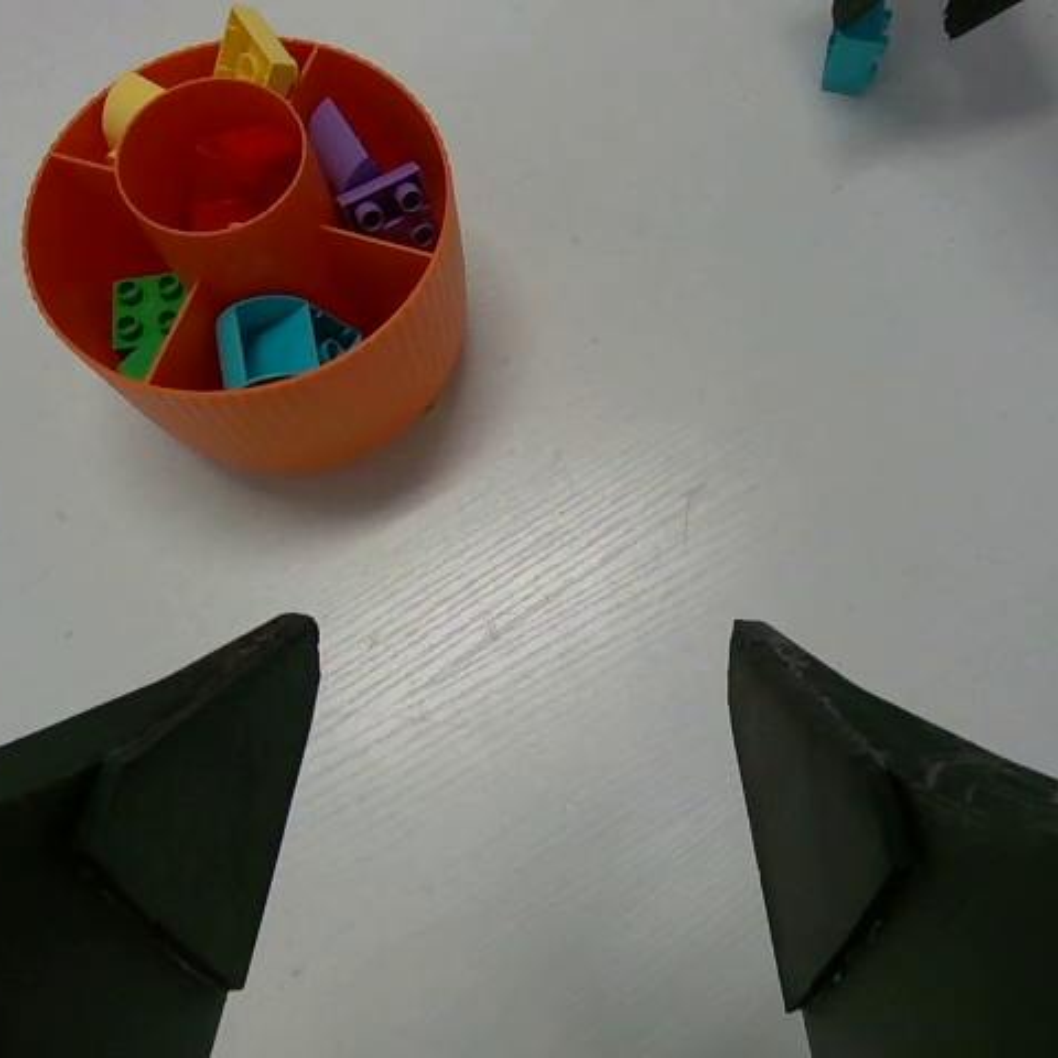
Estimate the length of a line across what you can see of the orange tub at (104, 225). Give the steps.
True size ≈ 13.0 cm
Edge pixels: (231, 82), (258, 467)
Apparent size = √((258 − 231)² + (467 − 82)²) = 386 px
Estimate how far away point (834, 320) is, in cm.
38.8
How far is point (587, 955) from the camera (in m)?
0.312
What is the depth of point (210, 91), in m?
0.284
